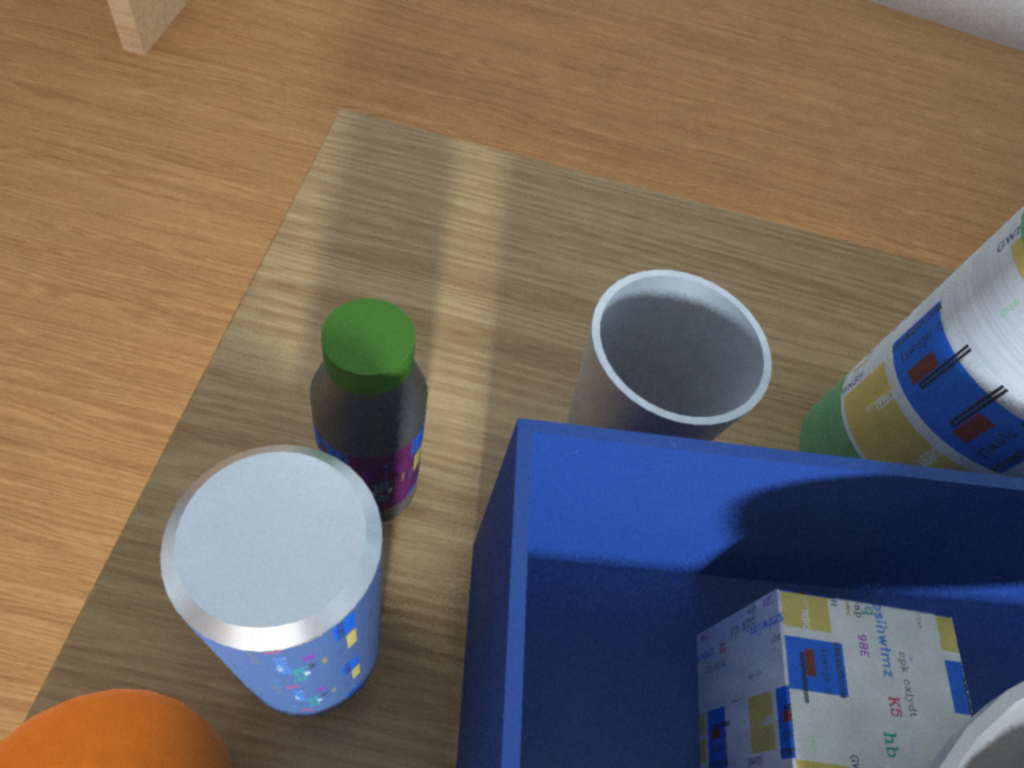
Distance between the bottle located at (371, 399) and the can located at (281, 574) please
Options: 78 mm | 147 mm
78 mm
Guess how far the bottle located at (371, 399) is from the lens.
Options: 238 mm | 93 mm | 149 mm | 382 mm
238 mm
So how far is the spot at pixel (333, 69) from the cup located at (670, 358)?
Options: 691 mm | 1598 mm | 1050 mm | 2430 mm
1598 mm
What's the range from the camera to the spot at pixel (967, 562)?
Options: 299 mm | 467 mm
299 mm
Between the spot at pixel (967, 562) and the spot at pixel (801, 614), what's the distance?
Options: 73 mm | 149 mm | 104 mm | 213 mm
104 mm
